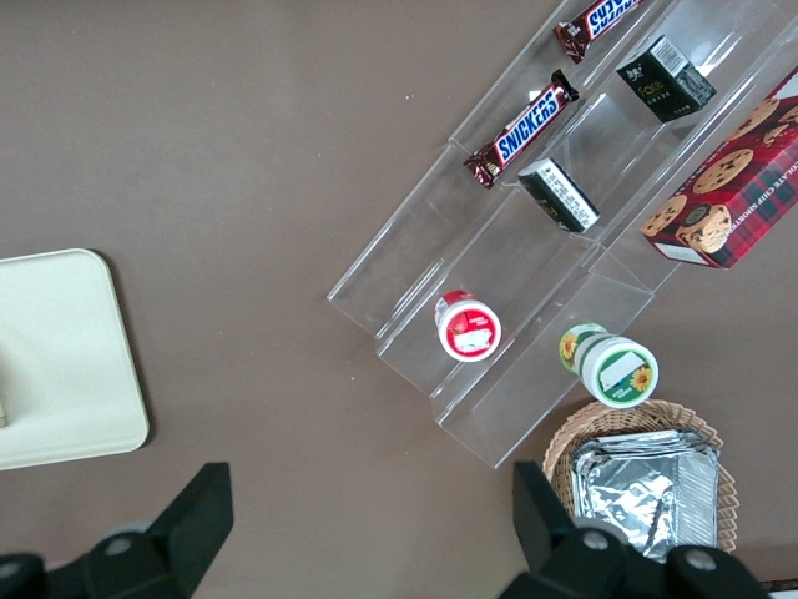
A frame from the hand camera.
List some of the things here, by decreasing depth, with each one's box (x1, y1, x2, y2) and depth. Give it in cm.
1. round wicker basket: [542, 399, 739, 553], 63.4 cm
2. clear plastic shelf: [328, 0, 798, 467], 59.8 cm
3. chocolate candy bar: [464, 70, 579, 188], 50.3 cm
4. chocolate candy bar: [519, 158, 600, 233], 42.1 cm
5. white plastic jar: [435, 290, 501, 362], 39.8 cm
6. white plastic jar: [560, 323, 658, 408], 37.5 cm

